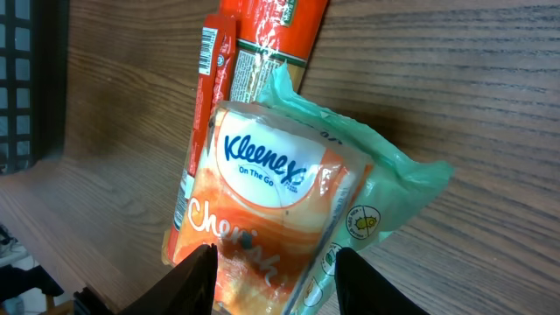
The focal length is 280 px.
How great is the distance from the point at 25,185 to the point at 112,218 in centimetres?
29.5

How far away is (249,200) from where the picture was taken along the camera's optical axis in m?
0.09

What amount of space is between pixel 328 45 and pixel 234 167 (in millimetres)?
150

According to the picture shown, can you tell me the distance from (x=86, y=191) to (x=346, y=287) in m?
0.46

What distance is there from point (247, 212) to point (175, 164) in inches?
9.32

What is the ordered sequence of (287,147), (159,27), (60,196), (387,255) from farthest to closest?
(60,196) → (159,27) → (387,255) → (287,147)

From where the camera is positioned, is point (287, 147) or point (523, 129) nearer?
point (287, 147)

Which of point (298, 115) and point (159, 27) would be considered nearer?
point (298, 115)

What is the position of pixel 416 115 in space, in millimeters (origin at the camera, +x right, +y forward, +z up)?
(90, 182, 26)

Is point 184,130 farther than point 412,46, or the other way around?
point 184,130

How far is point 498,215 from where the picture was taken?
0.546ft

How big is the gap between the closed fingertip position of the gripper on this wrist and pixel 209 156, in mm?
42

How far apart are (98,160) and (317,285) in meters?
0.39

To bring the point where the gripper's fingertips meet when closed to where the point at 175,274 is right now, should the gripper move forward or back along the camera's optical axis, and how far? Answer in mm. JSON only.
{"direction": "back", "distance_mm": 23}

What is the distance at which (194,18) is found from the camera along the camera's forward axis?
266mm

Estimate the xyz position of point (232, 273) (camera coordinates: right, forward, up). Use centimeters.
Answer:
(-1.6, 10.0, -4.2)

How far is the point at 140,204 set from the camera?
352 millimetres

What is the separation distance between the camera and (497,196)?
0.17 metres

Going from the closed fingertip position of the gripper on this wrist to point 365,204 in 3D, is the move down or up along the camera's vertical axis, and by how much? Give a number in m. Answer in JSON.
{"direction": "up", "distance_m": 0.018}

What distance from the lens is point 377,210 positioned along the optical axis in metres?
0.10

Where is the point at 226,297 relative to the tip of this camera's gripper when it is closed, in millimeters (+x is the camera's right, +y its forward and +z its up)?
(-19, 9, -17)

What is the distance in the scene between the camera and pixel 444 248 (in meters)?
0.18

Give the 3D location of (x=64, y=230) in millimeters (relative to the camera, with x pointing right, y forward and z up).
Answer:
(-363, 479, -128)

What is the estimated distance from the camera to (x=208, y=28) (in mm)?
204

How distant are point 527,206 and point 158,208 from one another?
0.33 metres

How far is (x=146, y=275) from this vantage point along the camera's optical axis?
14.42 inches

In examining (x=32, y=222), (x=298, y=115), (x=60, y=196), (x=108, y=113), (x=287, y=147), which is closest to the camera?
(x=287, y=147)
